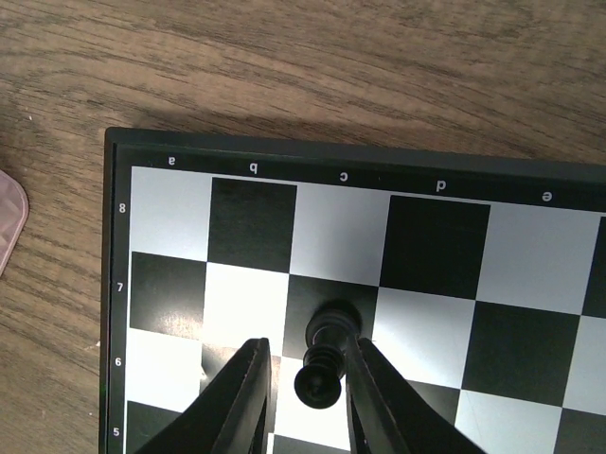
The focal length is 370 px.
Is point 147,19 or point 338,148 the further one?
point 147,19

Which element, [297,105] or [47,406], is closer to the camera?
[297,105]

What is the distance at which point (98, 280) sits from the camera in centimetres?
16.6

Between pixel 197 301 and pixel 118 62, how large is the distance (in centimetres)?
10.5

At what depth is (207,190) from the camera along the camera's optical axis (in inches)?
5.28

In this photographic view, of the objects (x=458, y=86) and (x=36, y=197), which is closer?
(x=458, y=86)

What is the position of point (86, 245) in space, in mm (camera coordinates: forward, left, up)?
(165, 97, -8)

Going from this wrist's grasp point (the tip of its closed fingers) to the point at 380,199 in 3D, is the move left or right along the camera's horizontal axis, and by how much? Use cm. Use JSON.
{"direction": "right", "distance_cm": 2.5}

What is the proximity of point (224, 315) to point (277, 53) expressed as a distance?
4.00 inches

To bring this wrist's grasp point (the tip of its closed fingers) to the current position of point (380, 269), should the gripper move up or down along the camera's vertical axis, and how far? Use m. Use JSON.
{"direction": "up", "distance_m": 0.020}

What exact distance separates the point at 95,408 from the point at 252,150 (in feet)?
0.480

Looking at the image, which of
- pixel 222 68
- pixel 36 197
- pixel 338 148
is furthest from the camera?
pixel 36 197

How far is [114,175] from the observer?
0.140 m

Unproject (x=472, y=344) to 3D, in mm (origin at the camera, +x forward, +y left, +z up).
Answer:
(122, -57, -39)

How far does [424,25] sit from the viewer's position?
13.0cm

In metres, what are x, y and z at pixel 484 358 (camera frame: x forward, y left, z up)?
(0.122, -0.061, -0.044)

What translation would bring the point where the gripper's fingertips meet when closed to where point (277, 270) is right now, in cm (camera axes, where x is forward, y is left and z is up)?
(3.7, 1.0, 1.9)

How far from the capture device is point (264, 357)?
88 millimetres

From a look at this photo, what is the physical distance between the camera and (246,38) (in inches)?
5.60

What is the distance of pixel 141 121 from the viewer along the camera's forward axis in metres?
0.154

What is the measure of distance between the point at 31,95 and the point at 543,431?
24.0 centimetres

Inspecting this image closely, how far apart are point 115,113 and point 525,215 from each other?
16.1 centimetres

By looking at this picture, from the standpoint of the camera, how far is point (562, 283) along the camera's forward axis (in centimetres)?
11.5

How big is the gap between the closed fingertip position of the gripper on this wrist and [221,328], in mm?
55

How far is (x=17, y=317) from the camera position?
17.7cm

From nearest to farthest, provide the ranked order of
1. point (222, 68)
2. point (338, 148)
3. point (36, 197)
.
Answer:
point (338, 148)
point (222, 68)
point (36, 197)

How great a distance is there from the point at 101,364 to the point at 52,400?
0.177 feet
